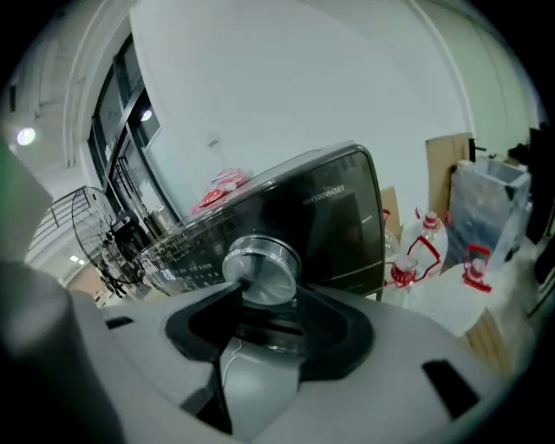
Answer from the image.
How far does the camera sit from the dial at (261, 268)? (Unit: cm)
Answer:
Somewhere near 8.9 centimetres.
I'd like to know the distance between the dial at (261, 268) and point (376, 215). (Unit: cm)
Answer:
roughly 9.4 centimetres
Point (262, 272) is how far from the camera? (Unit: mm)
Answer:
Its depth is about 90 millimetres.
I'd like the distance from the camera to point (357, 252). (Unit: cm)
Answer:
Point (357, 252) sits about 9.4 centimetres away.
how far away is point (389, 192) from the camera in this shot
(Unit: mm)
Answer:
Depth: 582 millimetres.
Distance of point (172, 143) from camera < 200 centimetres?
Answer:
yes
